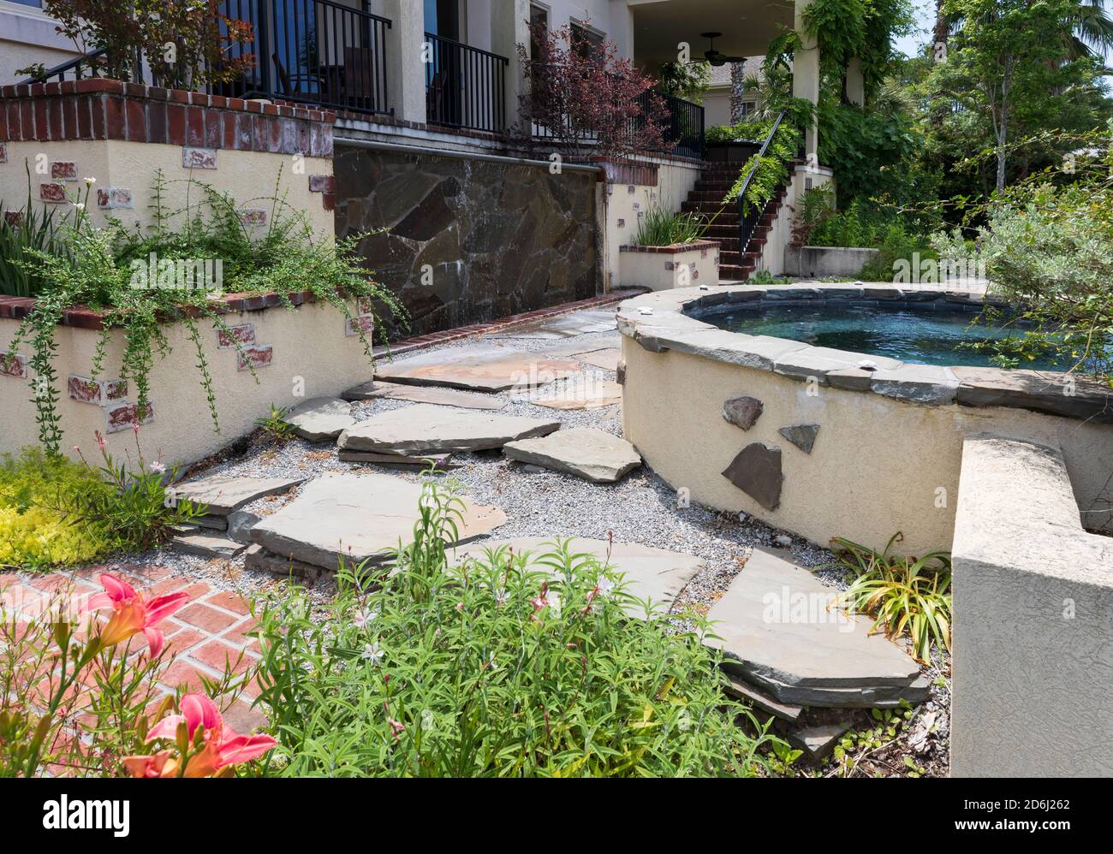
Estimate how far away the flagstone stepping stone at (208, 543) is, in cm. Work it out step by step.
Endpoints: (171, 540), (245, 549)
Physical size ≈ 30.7 cm
Size in pixels = √((245 - 171)² + (549 - 540)²) = 75 px
Focal length ≈ 900 px
Depth = focal length · physical size / size in pixels = 900 · 30.7 / 75 = 368.4 cm
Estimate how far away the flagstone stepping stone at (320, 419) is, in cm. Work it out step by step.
Endpoints: (285, 421), (351, 405)
Physical size ≈ 35.5 cm
Size in pixels = √((351 - 285)² + (421 - 405)²) = 68 px
Depth = focal length · physical size / size in pixels = 900 · 35.5 / 68 = 469.9 cm
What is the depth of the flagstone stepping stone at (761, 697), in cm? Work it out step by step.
Endpoints: (722, 680), (800, 718)
Physical size ≈ 25.5 cm
Size in pixels = √((800 - 722)² + (718 - 680)²) = 87 px
Depth = focal length · physical size / size in pixels = 900 · 25.5 / 87 = 263.8 cm
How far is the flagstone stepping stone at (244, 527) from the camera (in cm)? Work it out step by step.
Endpoints: (249, 510), (233, 541)
Physical size ≈ 14.4 cm
Size in pixels = √((249 - 233)² + (541 - 510)²) = 35 px
Depth = focal length · physical size / size in pixels = 900 · 14.4 / 35 = 370.3 cm
